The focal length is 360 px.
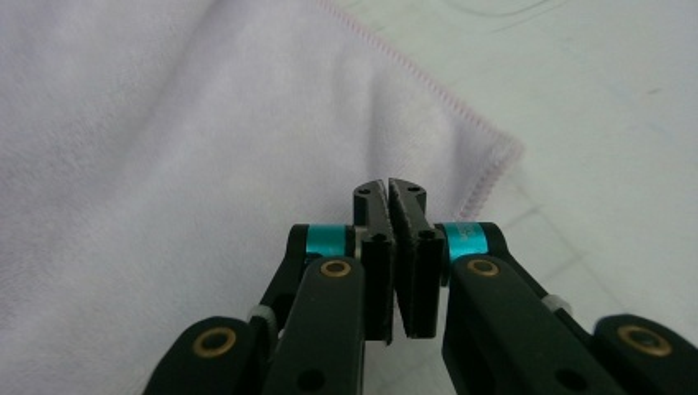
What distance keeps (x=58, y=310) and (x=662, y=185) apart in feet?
0.660

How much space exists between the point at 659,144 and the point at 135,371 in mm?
188

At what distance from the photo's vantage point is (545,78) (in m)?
0.141

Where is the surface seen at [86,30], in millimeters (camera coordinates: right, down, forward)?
(-117, -74, 158)

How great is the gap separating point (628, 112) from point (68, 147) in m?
0.212

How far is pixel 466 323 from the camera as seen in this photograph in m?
0.064

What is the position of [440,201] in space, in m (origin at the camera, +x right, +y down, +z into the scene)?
(0.027, 0.001, 0.105)

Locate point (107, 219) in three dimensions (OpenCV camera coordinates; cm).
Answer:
(-8.3, 0.8, 12.2)

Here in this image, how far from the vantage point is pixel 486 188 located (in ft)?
0.362

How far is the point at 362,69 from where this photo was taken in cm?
13.7

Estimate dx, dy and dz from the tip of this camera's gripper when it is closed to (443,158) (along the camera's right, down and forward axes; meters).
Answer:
(0.021, -0.019, 0.000)

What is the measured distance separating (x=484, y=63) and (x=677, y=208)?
0.275ft

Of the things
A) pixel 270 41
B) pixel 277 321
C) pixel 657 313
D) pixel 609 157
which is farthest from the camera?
pixel 270 41

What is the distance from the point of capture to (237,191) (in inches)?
4.95

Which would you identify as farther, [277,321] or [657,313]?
[657,313]

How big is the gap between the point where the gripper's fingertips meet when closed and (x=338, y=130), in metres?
0.033

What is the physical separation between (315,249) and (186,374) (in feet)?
0.125

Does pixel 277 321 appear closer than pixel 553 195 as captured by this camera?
Yes

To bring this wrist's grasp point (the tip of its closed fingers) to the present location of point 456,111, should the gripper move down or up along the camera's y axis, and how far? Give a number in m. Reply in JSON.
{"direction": "up", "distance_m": 0.037}

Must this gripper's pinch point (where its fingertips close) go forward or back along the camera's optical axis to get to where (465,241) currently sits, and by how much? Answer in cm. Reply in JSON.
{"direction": "back", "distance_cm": 3.2}

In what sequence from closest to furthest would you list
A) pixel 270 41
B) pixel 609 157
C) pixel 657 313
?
1. pixel 657 313
2. pixel 609 157
3. pixel 270 41

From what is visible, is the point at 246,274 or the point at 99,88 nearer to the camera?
the point at 246,274

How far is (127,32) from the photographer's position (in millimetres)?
156

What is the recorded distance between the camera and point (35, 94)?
145 mm

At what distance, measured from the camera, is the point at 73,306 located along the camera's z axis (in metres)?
0.110

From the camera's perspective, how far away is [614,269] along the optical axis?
110 mm

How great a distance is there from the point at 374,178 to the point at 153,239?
76mm
